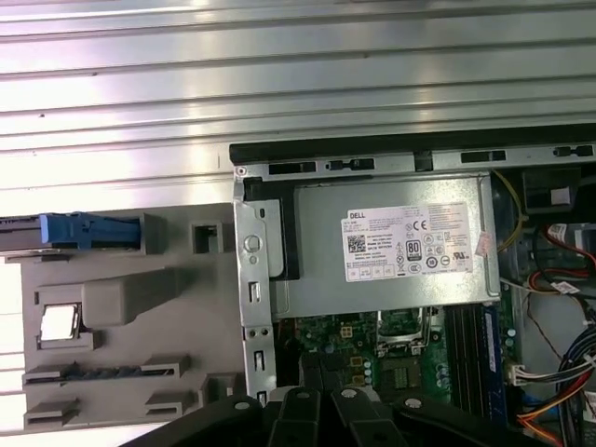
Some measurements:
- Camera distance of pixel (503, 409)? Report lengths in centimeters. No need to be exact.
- 33 cm
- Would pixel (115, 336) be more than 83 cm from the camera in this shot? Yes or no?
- no
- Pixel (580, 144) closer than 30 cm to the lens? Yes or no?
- yes
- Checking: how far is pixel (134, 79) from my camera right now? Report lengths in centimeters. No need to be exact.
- 38 cm
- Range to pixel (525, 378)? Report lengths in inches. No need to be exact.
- 13 in
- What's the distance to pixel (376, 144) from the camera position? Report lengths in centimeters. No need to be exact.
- 21 cm
